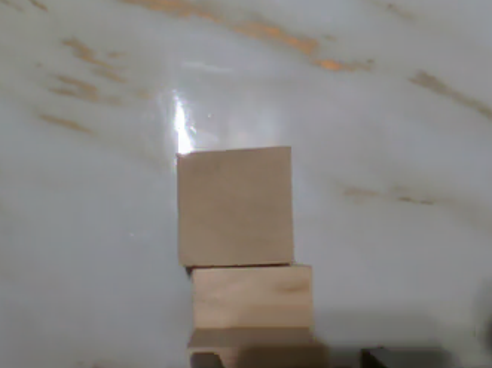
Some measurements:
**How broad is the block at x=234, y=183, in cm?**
approximately 4.6 centimeters

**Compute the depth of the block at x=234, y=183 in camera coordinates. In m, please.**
approximately 0.279 meters

